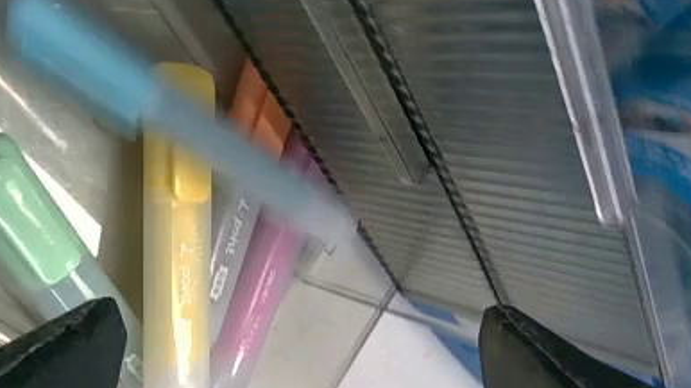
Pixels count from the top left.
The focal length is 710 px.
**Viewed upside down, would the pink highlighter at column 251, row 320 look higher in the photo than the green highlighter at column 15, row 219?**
Yes

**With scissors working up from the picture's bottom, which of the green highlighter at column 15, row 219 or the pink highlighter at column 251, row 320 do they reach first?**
The pink highlighter

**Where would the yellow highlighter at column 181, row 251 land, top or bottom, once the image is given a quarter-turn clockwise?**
Top

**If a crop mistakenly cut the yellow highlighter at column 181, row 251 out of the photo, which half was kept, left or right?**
Right

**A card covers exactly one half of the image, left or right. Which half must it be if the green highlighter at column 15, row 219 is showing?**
Right

